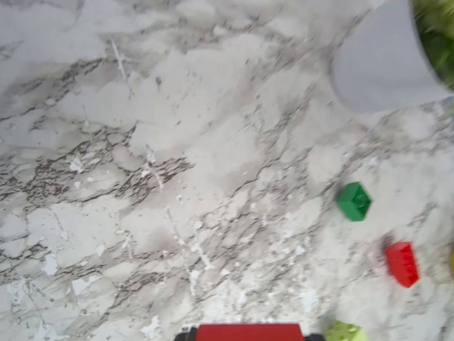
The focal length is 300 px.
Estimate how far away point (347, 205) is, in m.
0.352
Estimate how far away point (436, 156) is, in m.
0.526
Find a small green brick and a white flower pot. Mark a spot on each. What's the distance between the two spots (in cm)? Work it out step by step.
Small green brick: pixel (344, 337), depth ≈ 30.4 cm
White flower pot: pixel (383, 74), depth ≈ 33.1 cm
Difference in the image plane ≈ 26.3 cm
Depth difference = 33.1 - 30.4 = 2.7 cm
Straight-line distance = sqrt(difference in the image plane^2 + depth difference^2) = sqrt(26.3^2 + 2.7^2) = 26.4 cm
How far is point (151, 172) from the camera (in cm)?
24.7
